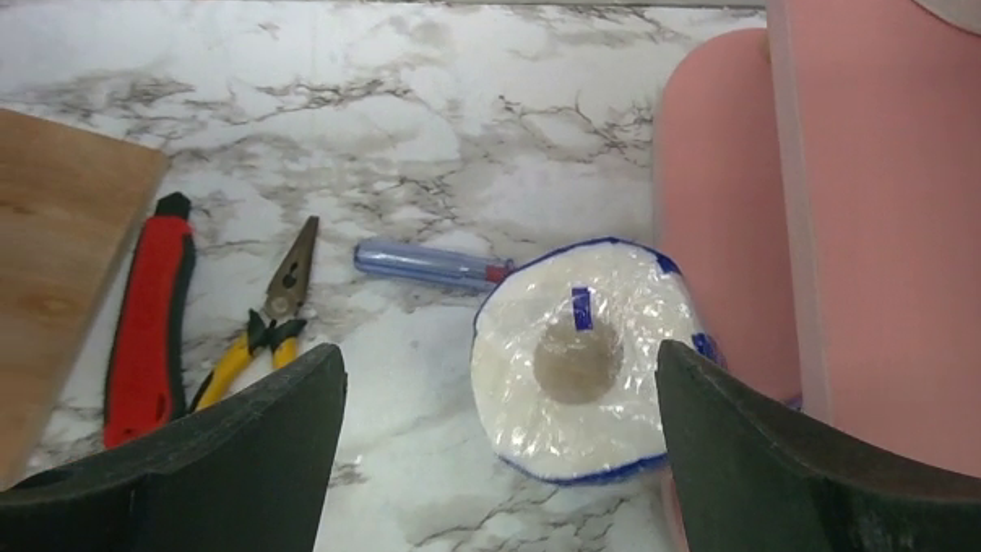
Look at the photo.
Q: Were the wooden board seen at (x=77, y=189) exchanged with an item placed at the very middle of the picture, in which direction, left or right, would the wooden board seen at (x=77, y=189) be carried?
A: Right.
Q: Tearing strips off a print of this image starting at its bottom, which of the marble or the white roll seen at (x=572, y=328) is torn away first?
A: The white roll.
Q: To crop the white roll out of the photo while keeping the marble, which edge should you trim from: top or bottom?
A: Bottom.
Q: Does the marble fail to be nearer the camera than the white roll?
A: Yes.
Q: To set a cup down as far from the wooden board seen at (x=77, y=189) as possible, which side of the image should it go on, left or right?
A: Right.
